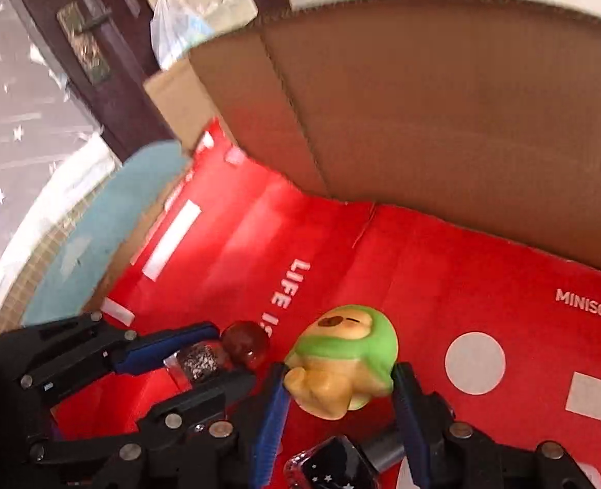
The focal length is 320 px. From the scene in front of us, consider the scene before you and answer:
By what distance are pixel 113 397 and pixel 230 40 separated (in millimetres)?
226

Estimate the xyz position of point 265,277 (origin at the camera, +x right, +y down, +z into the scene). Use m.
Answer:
(-0.023, 0.021, 0.204)

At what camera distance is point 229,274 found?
8.03 inches

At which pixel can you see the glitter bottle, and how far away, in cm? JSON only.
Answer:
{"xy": [200, 361], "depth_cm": 13.6}

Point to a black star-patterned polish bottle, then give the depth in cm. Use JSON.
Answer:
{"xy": [339, 479], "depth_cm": 9.9}

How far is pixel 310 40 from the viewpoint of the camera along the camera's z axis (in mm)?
127

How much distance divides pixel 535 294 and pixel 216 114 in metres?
0.23

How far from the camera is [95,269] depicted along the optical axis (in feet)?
1.04

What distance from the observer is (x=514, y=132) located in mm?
107

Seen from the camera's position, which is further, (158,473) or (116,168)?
(116,168)

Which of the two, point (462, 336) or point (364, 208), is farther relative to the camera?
point (364, 208)

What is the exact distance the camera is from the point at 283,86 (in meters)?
0.16

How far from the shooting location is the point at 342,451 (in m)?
0.11

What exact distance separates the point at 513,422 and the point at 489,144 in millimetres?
130

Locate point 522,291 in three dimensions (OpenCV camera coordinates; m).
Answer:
(0.118, 0.021, 0.137)

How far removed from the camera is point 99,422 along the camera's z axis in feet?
0.52

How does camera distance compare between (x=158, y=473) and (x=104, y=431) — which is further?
(x=104, y=431)

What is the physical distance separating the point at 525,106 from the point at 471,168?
48mm

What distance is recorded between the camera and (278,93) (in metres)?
0.17
